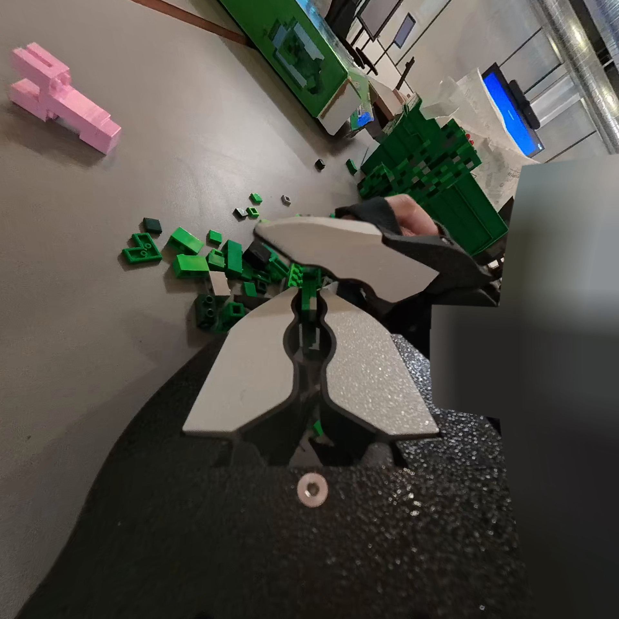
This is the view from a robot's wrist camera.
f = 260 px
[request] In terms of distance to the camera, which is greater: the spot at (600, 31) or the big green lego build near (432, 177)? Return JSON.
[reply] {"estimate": "spot at (600, 31)"}
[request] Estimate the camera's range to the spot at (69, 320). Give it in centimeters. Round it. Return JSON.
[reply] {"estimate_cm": 10}
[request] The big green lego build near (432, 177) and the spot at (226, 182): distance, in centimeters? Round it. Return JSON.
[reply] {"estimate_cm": 29}
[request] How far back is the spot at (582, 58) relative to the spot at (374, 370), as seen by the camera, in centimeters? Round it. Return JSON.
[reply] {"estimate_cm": 419}
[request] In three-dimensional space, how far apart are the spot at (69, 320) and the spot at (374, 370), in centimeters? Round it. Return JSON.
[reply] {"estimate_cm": 12}
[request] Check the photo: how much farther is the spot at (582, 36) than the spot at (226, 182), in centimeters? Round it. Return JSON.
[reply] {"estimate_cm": 395}
